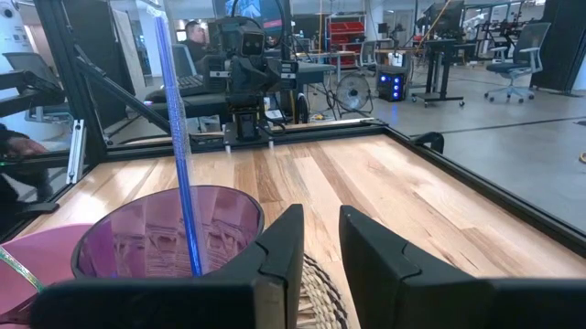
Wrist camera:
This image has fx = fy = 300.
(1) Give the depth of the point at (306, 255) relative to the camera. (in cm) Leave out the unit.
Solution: 35.3
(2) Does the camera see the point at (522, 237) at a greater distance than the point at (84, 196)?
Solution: no
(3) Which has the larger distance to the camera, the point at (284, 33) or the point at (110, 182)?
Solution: point at (284, 33)
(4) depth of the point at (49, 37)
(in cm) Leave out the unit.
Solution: 61.2
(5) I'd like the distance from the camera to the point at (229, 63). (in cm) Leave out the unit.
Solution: 54.9
